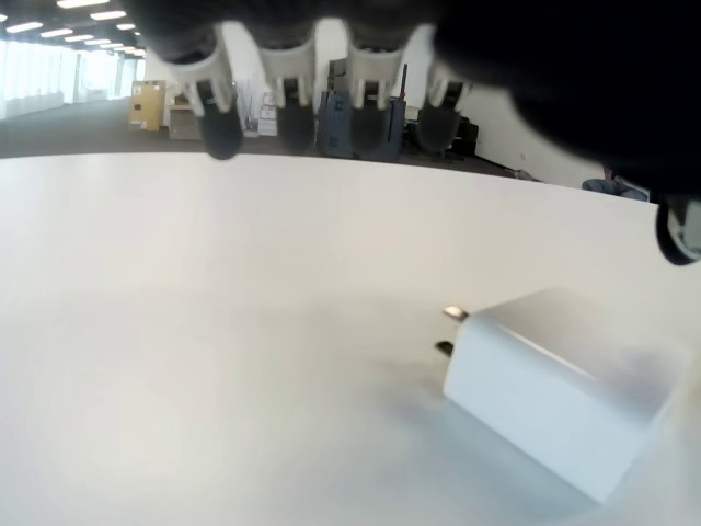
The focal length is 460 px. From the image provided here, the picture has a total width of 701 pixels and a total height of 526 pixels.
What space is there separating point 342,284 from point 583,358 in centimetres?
12.3

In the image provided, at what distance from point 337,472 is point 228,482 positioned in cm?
2.6

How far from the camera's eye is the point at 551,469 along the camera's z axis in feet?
0.33

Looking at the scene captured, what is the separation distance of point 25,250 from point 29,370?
0.413 feet

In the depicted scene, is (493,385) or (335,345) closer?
(493,385)

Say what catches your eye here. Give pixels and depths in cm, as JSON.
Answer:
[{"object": "charger", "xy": [561, 407], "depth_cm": 9.7}]

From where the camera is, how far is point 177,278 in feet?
0.63

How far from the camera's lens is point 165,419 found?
109 millimetres

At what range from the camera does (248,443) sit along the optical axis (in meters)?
0.11

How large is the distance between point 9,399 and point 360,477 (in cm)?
10.4

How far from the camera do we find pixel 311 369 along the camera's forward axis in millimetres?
141

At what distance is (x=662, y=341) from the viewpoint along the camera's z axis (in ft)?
0.38

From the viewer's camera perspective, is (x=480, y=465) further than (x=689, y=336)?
No

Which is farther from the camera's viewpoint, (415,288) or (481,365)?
(415,288)

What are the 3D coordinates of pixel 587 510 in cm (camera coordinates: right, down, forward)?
(6.0, 6.1, 8.7)

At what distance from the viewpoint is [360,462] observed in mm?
104

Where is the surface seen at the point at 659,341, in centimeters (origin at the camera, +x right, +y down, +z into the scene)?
(9.9, 2.4, 11.5)

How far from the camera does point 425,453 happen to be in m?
0.11
